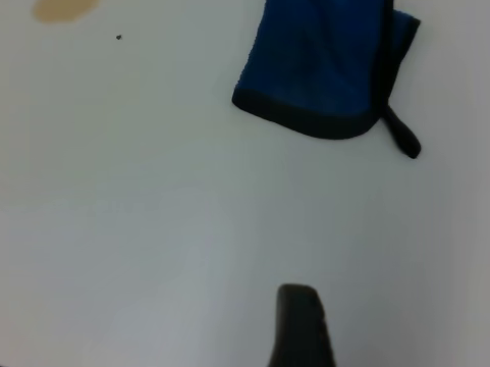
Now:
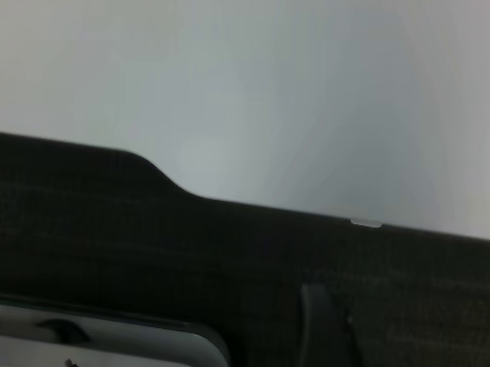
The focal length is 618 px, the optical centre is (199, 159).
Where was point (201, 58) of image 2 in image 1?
[192, 298]
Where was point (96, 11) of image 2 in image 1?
[90, 231]
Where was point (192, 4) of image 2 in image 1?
[190, 238]
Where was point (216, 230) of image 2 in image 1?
out of view
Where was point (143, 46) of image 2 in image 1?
[133, 275]
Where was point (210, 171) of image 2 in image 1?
out of view
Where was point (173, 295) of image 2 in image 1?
out of view
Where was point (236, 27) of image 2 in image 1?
[234, 269]
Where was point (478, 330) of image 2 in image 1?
out of view
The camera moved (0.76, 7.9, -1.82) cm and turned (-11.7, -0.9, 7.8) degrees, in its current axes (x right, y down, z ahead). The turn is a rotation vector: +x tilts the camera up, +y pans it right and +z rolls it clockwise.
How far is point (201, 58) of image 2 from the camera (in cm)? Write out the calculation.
Same point in image 1: (192, 298)
Lens distortion: small
Corrected for the turn = (192, 298) rotated by (11.7, 0.9, -7.8) degrees = (212, 169)
Parallax in y = 169 − 58 = 111 px
Pixels from centre = 169 − 159 = 10 px
Depth = (focal length × move down − pixels from centre × move ahead) / parallax = (618 × 7.9 − 10 × (-1.82)) / 111 = (4882.2 − (-18.2)) / 111 = 4900.4 / 111 = 44.1 cm
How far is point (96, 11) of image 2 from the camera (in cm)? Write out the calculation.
Same point in image 1: (90, 231)
Lens distortion: small
Corrected for the turn = (90, 231) rotated by (11.7, 0.9, -7.8) degrees = (103, 118)
Parallax in y = 118 − 11 = 107 px
Pixels from centre = 118 − 159 = -41 px
Depth = (focal length × move down − pixels from centre × move ahead) / parallax = (618 × 7.9 − (-41) × (-1.82)) / 107 = (4882.2 − 74.62) / 107 = 4807.58 / 107 = 44.9 cm
